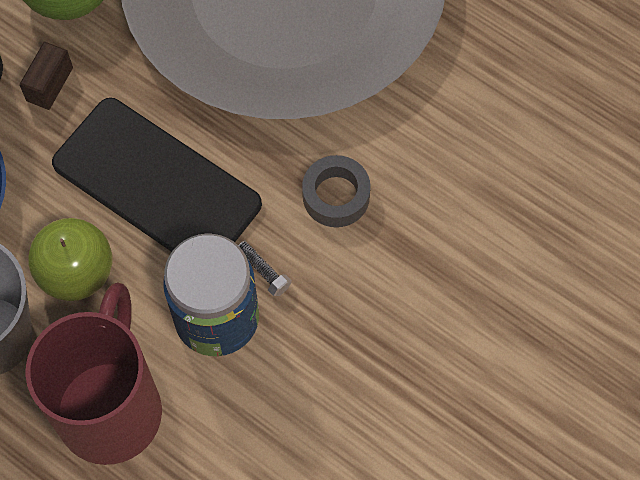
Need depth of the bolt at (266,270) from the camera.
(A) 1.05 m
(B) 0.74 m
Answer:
A
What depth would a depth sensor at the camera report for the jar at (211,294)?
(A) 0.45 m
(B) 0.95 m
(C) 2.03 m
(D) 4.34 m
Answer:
B
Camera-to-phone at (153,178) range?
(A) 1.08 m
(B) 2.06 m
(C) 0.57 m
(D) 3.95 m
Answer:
A
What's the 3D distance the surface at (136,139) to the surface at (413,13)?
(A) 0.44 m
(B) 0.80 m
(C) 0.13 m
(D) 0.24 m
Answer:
D
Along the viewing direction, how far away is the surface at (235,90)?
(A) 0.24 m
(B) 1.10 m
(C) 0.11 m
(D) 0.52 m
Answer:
B
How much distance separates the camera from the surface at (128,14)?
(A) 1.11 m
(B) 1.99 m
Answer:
A
